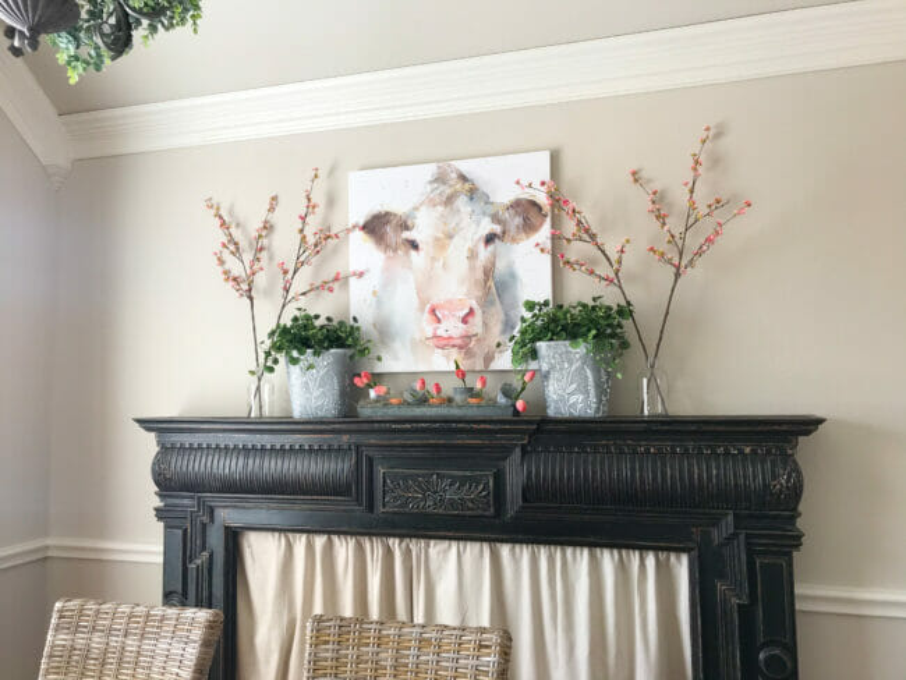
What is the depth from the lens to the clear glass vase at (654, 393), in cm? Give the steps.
Edges: (652, 370), (654, 415)
Actual size across the view ~ 15.5 cm
Size in pixels = sqrt((654 - 652)**2 + (415 - 370)**2) = 45 px
Focal length ~ 750 px
Depth = focal length * actual size / size in pixels = 750 * 15.5 / 45 = 258.3 cm
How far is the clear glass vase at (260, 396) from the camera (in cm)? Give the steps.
Edges: (263, 375), (262, 416)
Actual size across the view ~ 16.4 cm
Size in pixels = sqrt((263 - 262)**2 + (416 - 375)**2) = 41 px
Depth = focal length * actual size / size in pixels = 750 * 16.4 / 41 = 300.0 cm
